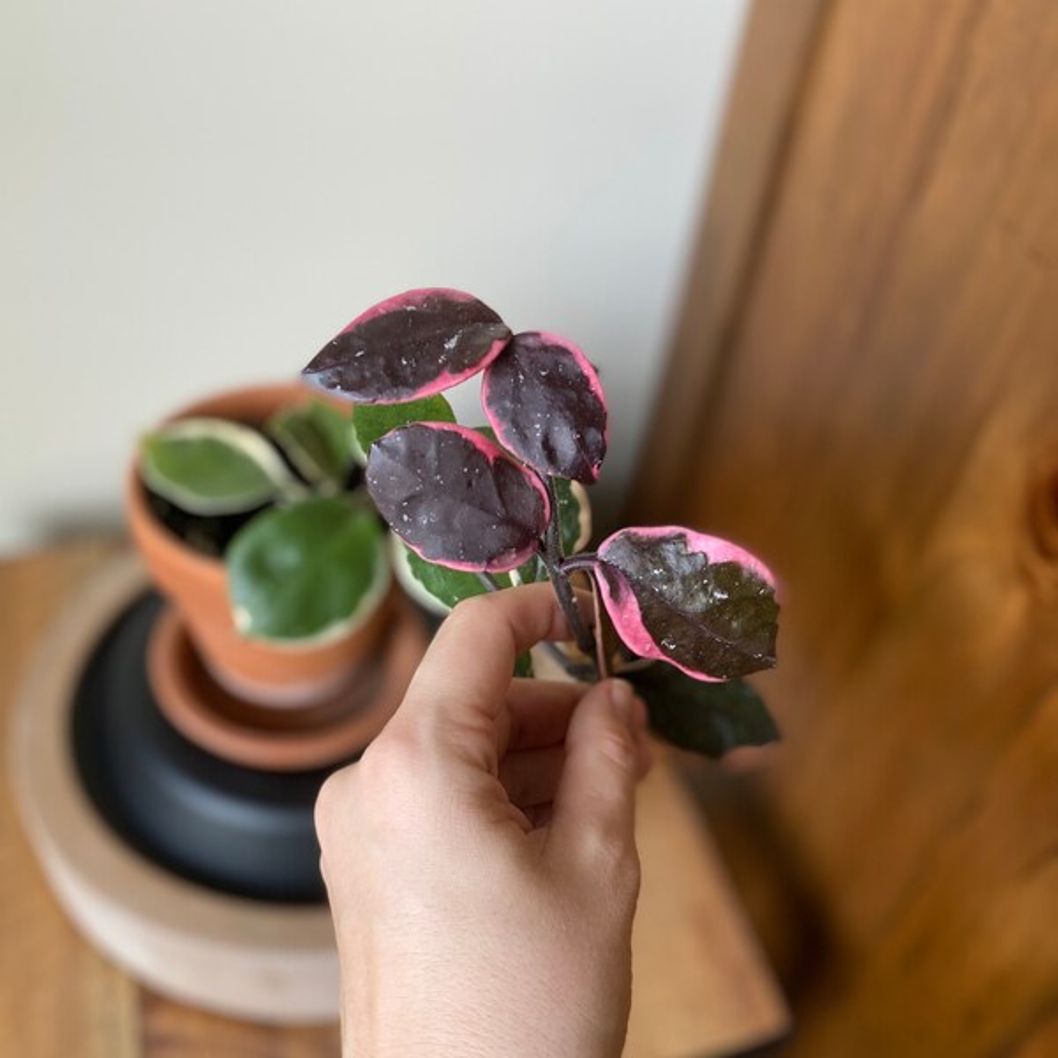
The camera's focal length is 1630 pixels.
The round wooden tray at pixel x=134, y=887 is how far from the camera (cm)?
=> Looks like 69.9 cm.
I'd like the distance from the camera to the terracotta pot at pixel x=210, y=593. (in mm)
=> Maybe 690 mm.
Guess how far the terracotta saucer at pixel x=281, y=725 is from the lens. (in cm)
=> I'd say 75.2 cm.
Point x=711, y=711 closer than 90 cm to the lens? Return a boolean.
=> true
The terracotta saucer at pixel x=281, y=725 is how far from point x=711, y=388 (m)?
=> approx 0.256 m
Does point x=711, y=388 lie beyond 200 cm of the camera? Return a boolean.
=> false
